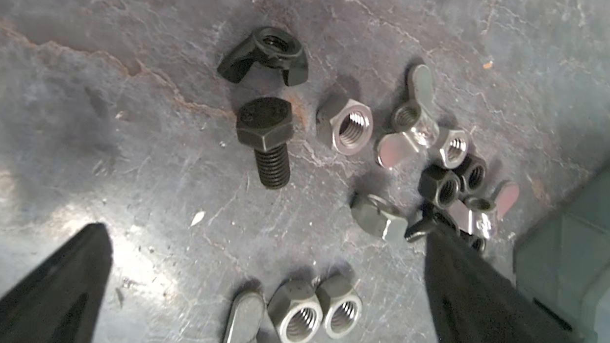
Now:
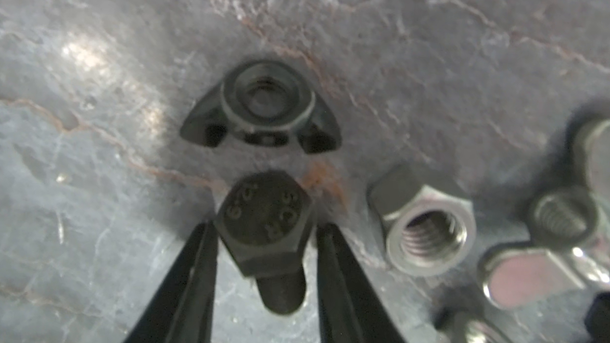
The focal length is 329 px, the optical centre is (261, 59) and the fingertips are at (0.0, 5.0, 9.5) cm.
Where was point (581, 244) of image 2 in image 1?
[415, 124]
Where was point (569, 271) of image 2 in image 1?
[411, 141]
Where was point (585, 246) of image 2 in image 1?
[416, 125]
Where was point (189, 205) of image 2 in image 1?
[211, 130]
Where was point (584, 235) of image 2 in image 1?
[415, 120]
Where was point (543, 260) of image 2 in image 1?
[401, 137]
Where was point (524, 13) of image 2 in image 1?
[385, 9]
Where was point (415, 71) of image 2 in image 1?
[339, 38]
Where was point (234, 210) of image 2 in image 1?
[247, 118]
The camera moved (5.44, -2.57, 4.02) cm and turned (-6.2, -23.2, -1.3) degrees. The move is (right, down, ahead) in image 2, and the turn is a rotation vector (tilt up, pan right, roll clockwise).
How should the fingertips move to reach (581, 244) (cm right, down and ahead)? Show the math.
In image 1: (415, 124)
Lens distortion: small
Corrected for the turn = (415, 124) rotated by (6.2, 23.2, 1.3) degrees = (622, 110)
Disparity in y = 110 − 244 = -134 px
Pixels from centre = 110 − 59 = 51 px
Depth = (focal length × move down − pixels from centre × move ahead) ÷ disparity = (329 × (-2.57) − 51 × 4.02) ÷ (-134) = (-845.53 − 205.02) ÷ (-134) = -1050.55 ÷ (-134) = 7.8 cm
Right of the camera ≈ 7.6 cm
Down from the camera ≈ 4.2 cm
From the fingertips = (right, down, depth) − fingertips = (7.6, 4.2, 7.8) − (0.0, 5.0, 9.5) = (7.6, -0.8, -1.7) cm
Would closing now pinch that exact spot? no
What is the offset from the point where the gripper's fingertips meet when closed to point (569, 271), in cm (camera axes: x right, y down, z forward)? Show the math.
In image 1: (411, 141)
Lens distortion: small
Corrected for the turn = (411, 141) rotated by (6.2, 23.2, 1.3) degrees = (612, 131)
Disparity in y = 131 − 271 = -140 px
Pixels from centre = 131 − 59 = 72 px
Depth = (focal length × move down − pixels from centre × move ahead) ÷ disparity = (329 × (-2.57) − 72 × 4.02) ÷ (-140) = (-845.53 − 289.44) ÷ (-140) = -1134.97 ÷ (-140) = 8.1 cm
Right of the camera ≈ 7.6 cm
Down from the camera ≈ 4.9 cm
From the fingertips = (right, down, depth) − fingertips = (7.6, 4.9, 8.1) − (0.0, 5.0, 9.5) = (7.6, -0.1, -1.4) cm
Would closing now pinch that exact spot? no
